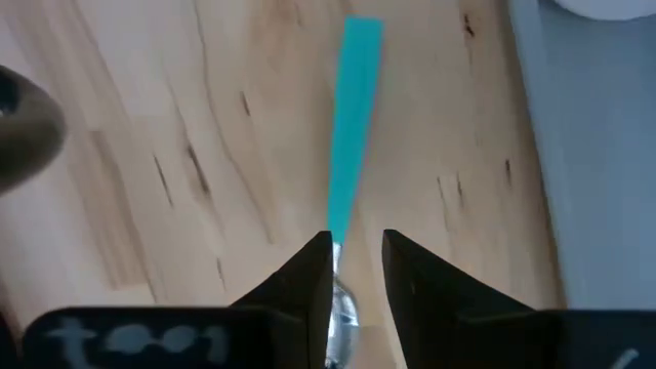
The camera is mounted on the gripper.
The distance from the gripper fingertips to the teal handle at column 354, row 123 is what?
Around 0.079 m, I'd say.

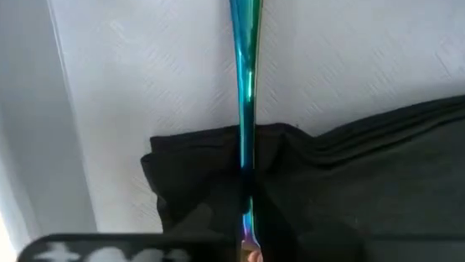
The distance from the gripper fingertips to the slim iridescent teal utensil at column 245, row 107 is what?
Around 0.030 m, I'd say.

